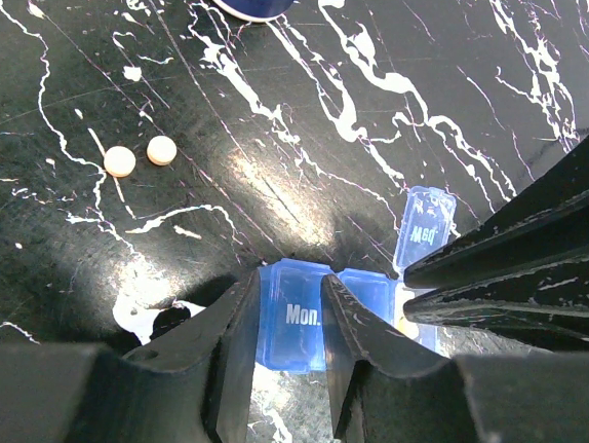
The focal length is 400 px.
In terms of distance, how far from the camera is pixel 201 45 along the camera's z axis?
0.558 ft

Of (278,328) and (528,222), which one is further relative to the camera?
(278,328)

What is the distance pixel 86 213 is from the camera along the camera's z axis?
0.14 m

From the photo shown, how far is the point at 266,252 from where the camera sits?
0.17m

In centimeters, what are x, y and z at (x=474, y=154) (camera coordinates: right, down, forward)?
(11.1, -4.1, 24.7)

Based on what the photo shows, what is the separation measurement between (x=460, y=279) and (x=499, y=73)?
0.672ft

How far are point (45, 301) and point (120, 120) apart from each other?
0.07m

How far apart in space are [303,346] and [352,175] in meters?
0.09

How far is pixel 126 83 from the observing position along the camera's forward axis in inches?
5.99

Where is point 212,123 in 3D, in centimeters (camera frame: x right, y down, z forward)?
(-3.4, -4.0, 16.6)

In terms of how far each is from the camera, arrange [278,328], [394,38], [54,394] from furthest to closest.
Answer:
[394,38], [278,328], [54,394]

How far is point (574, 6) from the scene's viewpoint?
0.35 metres

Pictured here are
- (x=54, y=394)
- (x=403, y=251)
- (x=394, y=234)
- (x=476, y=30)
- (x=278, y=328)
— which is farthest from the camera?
(x=476, y=30)

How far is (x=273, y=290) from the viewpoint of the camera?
14.2cm

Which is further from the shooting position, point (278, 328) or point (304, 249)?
point (304, 249)

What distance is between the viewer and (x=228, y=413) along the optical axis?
76mm

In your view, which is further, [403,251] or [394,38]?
[394,38]

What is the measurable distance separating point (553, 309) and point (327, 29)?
0.17m

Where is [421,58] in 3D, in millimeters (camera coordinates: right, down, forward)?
(75, -96, 238)

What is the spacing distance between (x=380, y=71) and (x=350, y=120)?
40 millimetres

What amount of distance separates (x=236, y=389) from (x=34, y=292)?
0.271 ft

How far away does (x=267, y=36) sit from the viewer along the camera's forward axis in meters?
0.19

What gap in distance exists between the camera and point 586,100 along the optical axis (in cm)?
33.1
